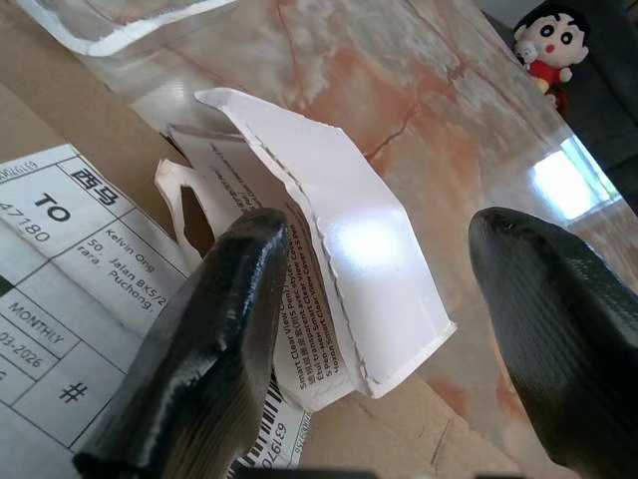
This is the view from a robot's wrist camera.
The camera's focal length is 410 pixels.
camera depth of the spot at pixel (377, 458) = 11.3 cm.
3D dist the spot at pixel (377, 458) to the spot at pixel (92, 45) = 14.6 cm.
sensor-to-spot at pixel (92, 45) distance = 12.0 cm.
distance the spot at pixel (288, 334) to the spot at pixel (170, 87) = 9.4 cm.
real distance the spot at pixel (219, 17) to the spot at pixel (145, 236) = 12.1 cm.
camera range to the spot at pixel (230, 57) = 16.8 cm.
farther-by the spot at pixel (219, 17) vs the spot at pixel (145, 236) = 7.5 cm.
